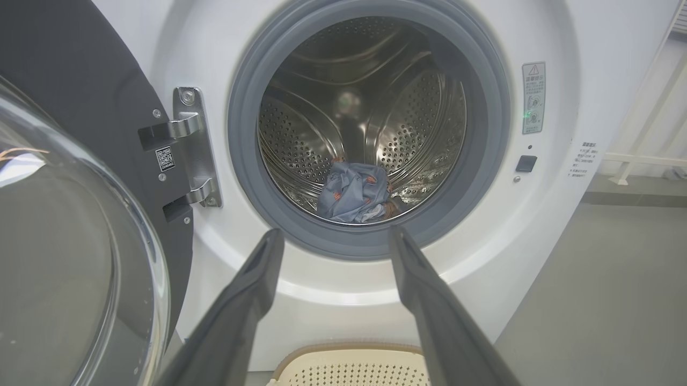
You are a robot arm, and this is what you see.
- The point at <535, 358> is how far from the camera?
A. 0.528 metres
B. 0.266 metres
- A. 0.528 metres
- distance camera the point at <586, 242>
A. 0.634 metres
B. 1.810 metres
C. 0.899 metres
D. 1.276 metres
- C. 0.899 metres
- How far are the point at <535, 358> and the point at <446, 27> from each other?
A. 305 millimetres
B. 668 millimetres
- B. 668 millimetres
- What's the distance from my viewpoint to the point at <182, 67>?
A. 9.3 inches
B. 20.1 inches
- A. 9.3 inches
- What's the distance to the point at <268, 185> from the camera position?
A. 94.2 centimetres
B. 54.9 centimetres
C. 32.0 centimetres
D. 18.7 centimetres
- C. 32.0 centimetres
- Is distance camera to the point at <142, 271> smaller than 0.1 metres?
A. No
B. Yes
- A. No
